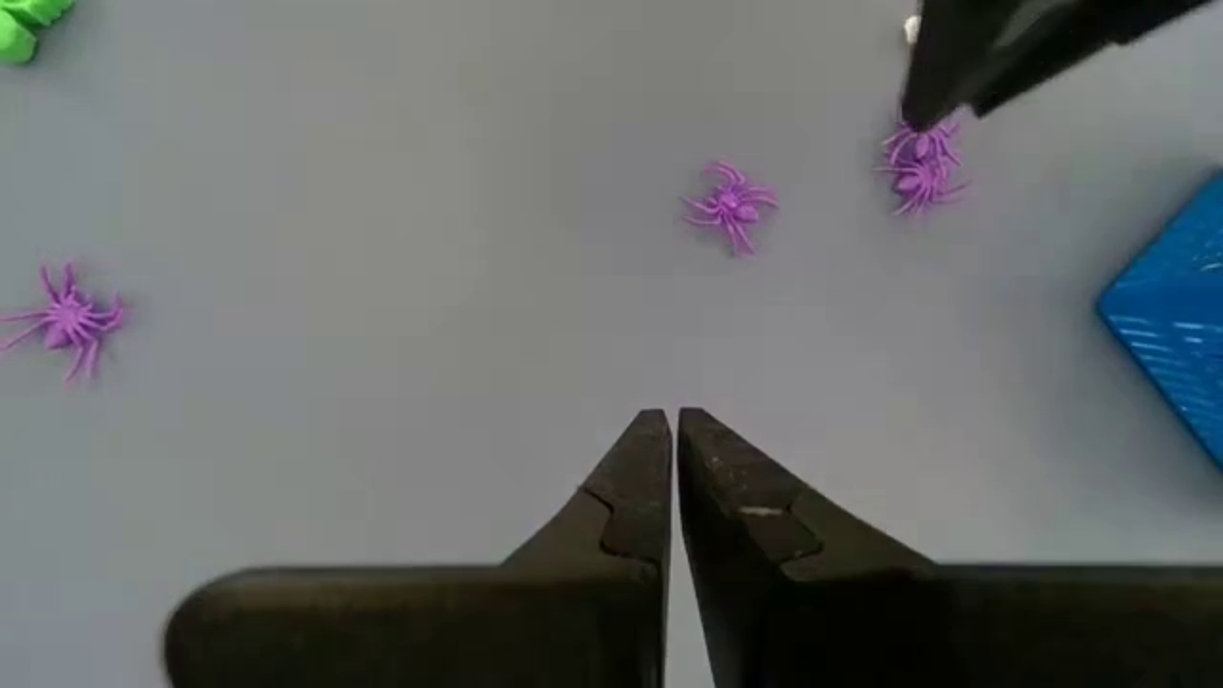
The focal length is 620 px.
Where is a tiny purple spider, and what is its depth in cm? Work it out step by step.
Location: (729, 211)
Opposite edges: (716, 227), (748, 179)
Apparent size = √((748 - 716)² + (227 - 179)²) = 58 px
Actual size ≈ 2.1 cm
Distance = focal length × actual size / apparent size = 620 × 2.1 / 58 = 22.4 cm
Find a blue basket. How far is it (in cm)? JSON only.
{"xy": [1160, 304], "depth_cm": 21.2}
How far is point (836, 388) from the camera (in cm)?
22.2
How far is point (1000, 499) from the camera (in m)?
0.235
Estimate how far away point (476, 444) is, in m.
0.199
